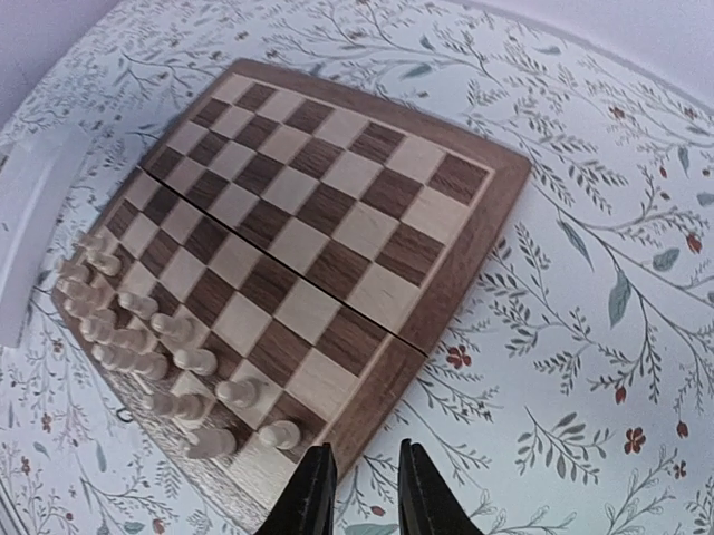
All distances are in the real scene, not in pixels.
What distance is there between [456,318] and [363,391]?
0.073 meters

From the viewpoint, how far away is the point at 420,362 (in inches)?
7.54

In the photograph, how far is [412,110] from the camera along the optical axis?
256 millimetres

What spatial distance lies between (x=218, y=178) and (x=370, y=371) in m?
0.176

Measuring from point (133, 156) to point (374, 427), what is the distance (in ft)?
1.131

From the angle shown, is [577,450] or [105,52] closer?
[577,450]

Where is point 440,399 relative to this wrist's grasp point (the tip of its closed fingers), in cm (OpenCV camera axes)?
(4.5, 2.5, 11.3)

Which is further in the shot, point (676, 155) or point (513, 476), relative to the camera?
point (676, 155)

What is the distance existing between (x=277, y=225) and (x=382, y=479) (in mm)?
167

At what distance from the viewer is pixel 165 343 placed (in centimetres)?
22.2

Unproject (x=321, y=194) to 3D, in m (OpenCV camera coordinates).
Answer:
(-0.024, -0.045, 0.240)

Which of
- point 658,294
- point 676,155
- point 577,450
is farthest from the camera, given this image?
point 676,155

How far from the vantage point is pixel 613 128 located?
250 mm

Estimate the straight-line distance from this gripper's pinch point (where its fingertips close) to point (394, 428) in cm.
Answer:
12.1

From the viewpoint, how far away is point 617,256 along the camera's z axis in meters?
0.214

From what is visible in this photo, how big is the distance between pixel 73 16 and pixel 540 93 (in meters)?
0.905

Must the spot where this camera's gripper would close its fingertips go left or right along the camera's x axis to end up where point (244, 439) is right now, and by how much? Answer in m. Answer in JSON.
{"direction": "left", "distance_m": 0.065}

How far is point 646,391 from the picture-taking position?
0.592 ft

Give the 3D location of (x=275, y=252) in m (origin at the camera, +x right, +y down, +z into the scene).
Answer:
(-0.051, -0.008, 0.230)

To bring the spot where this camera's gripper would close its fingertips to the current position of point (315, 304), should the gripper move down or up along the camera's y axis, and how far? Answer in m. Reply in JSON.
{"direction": "up", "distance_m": 0.030}

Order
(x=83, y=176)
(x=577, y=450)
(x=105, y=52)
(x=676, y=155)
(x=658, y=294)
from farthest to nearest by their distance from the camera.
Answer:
(x=105, y=52) > (x=83, y=176) > (x=676, y=155) > (x=658, y=294) > (x=577, y=450)

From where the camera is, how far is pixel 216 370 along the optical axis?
21.0cm

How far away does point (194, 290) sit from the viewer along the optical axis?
0.232 meters

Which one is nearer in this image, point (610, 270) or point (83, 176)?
point (610, 270)

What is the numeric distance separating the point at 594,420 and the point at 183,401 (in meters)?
0.243

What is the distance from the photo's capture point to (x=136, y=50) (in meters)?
0.435

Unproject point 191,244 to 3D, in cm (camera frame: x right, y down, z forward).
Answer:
(-11.5, -1.4, 24.5)
